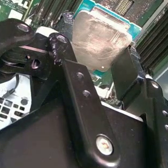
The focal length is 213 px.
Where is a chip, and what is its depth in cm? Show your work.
Pixel: (99, 36)
Endpoints: (72, 23), (121, 52)
Size in pixels = sqrt((121 - 72)^2 + (52 - 23)^2) = 57 px
Real size: about 4.0 cm
Distance from the camera = focal length * real size / size in pixels = 213 * 4.0 / 57 = 14.9 cm
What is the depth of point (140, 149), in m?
0.077
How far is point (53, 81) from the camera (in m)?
0.093
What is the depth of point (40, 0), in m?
0.212
